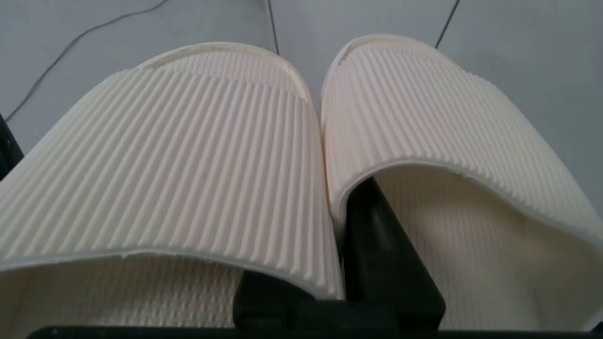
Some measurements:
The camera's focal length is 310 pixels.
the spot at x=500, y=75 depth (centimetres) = 23.7
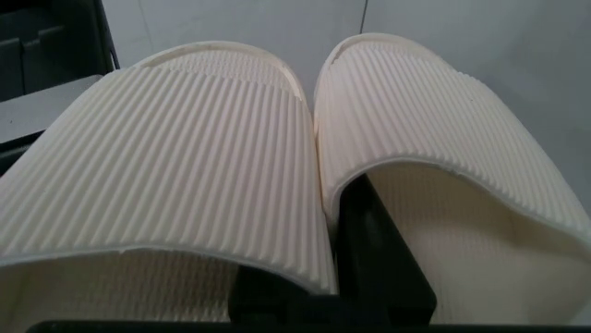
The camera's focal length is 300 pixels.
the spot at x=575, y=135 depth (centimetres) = 25.9
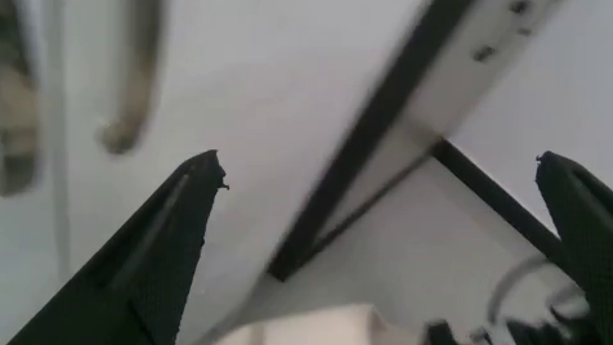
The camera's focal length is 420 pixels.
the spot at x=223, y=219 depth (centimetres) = 39.5
